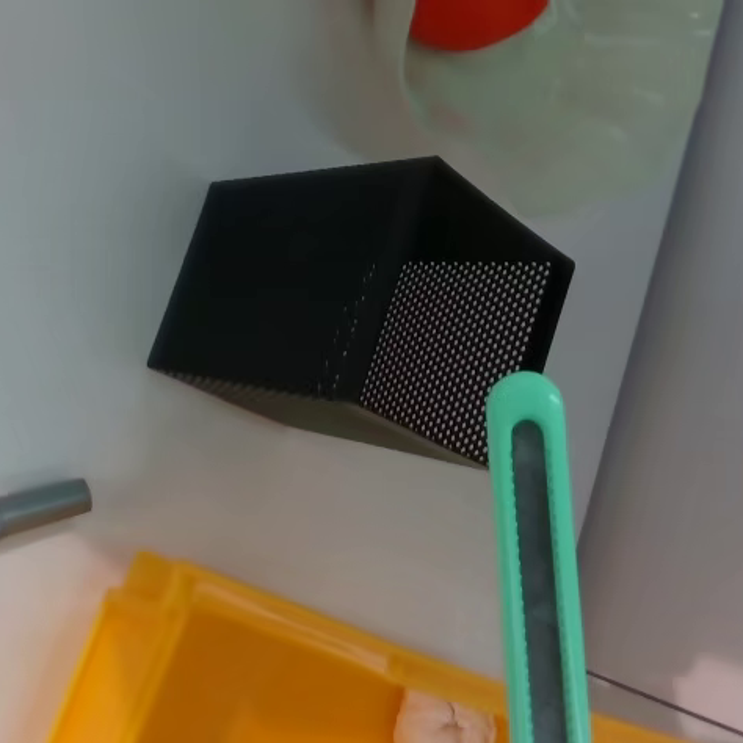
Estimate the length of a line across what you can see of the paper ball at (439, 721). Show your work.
Physical size ≈ 4.1 cm
Edge pixels: (395, 721), (494, 721)
Size in pixels = 494 − 395 = 99 px
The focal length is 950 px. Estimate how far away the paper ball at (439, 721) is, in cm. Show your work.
Depth = focal length × physical size ÷ size in pixels = 950 × 4.1 ÷ 99 = 39.3 cm
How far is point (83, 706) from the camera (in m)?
0.284
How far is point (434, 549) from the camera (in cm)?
42.8
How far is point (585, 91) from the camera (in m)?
0.432
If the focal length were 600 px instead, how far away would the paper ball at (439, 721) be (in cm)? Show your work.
Depth = focal length × physical size ÷ size in pixels = 600 × 4.1 ÷ 99 = 24.8 cm
